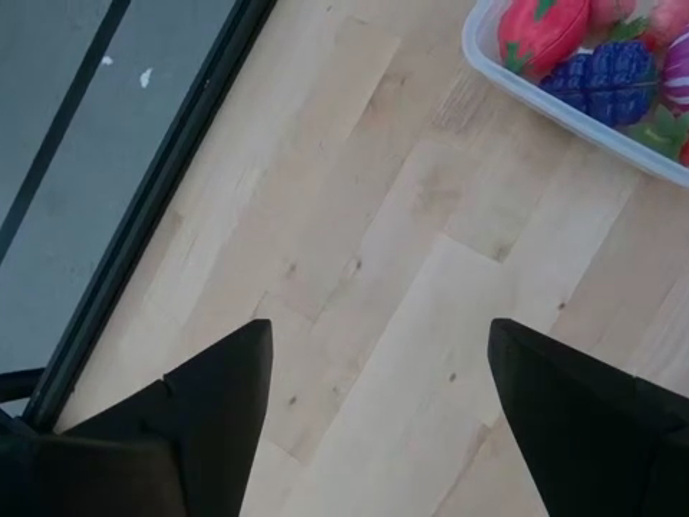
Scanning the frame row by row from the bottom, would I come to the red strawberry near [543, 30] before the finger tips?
no

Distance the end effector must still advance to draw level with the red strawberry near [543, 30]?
around 8.1 in

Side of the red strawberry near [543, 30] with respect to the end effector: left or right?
right

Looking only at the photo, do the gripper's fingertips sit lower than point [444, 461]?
no

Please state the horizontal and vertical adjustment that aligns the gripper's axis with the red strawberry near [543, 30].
right: 4.2 in; up: 3.6 in

